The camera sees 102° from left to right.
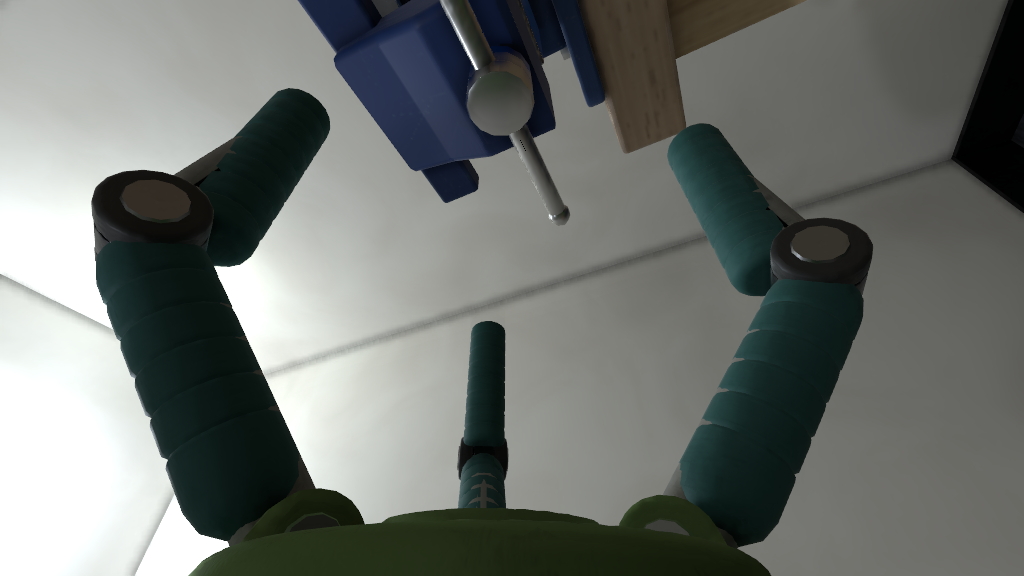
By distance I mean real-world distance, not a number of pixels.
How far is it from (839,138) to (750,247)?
124.9cm

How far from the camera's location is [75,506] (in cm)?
131.7

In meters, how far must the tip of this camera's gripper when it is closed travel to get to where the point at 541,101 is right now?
0.109

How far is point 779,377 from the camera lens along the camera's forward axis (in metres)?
0.061

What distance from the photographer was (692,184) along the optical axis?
0.095 meters

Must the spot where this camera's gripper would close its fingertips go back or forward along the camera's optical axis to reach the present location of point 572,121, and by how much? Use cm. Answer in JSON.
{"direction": "forward", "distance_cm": 84.0}

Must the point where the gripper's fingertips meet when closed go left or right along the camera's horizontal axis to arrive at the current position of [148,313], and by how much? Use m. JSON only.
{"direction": "left", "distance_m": 0.044}

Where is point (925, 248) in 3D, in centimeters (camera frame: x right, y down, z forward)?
(94.5, -9.0, 95.0)

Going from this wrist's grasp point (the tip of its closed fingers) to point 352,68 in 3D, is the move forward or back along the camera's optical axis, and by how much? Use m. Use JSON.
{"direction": "forward", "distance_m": 0.085}

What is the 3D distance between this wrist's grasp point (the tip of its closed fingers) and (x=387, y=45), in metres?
0.129

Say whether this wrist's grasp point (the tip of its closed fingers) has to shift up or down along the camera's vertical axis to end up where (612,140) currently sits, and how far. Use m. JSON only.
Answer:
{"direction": "up", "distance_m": 0.335}

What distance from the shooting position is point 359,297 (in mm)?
1425

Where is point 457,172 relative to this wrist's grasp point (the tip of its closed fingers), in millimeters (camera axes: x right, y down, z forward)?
(-31, -54, 144)

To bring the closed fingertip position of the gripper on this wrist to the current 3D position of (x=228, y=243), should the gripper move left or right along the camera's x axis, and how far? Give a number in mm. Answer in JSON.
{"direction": "left", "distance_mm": 44}

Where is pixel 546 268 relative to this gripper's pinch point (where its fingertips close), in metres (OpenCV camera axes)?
(0.115, -0.041, 1.203)

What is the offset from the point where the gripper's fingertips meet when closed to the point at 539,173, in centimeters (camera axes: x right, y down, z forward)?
(1.9, -3.7, 8.3)

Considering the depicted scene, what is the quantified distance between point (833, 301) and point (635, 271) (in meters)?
1.250

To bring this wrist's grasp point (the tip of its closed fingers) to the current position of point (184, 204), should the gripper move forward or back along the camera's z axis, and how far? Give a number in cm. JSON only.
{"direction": "back", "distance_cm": 6.5}

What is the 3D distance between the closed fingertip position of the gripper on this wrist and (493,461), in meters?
0.078

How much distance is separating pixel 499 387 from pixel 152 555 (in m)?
1.969
